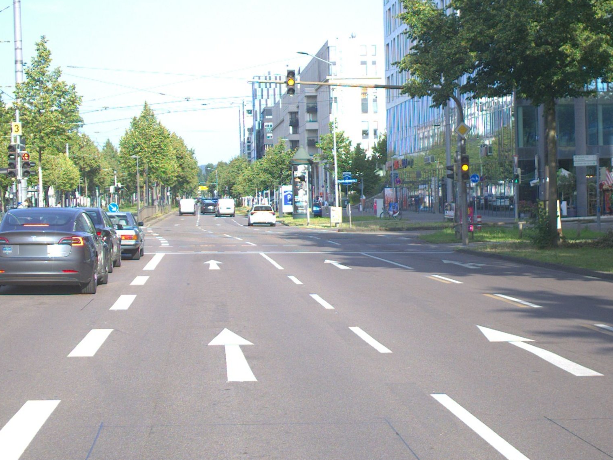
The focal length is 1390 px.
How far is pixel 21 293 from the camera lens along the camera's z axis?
22391 mm

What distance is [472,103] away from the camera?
3886 centimetres

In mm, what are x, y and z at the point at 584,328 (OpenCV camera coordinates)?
(3544, 1246, 17683)

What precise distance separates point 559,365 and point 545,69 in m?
26.1

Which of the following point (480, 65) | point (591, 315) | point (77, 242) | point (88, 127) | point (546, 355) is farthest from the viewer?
point (88, 127)

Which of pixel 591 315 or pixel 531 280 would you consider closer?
pixel 591 315

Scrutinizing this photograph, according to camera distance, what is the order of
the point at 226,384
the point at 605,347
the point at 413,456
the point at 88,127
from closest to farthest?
the point at 413,456 → the point at 226,384 → the point at 605,347 → the point at 88,127

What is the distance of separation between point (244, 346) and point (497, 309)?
673 cm

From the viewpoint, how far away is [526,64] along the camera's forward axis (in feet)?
121

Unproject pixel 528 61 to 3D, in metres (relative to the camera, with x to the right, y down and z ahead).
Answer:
(5.89, -4.45, 36.88)

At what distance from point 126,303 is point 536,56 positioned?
17830 millimetres

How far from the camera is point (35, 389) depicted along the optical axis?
11.8 metres

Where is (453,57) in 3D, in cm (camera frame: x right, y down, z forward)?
(420, -489, 3964)

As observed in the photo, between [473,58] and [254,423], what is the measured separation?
97.8ft

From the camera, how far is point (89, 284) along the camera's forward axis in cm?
2227

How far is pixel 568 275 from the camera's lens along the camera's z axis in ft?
101

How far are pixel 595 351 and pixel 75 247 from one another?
33.3 ft

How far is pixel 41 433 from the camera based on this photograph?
31.0 ft

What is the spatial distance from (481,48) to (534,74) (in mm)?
1605

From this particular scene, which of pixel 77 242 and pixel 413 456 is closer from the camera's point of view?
pixel 413 456

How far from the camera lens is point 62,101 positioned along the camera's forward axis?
48.1m

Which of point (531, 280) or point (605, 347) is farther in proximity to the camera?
point (531, 280)

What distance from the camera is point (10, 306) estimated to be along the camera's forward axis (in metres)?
22.0
